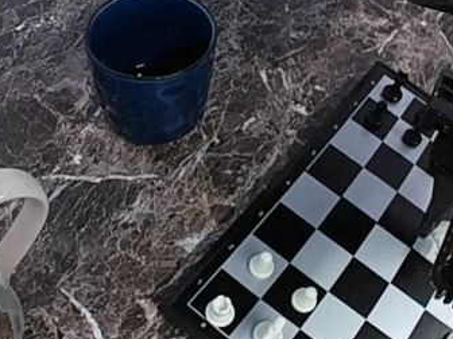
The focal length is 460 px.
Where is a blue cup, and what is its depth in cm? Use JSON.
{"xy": [151, 36], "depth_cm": 34.6}
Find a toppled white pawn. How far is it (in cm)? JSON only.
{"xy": [221, 311], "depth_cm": 26.6}
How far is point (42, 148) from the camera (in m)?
0.334
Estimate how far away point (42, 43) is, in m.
0.388
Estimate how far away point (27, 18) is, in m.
0.403
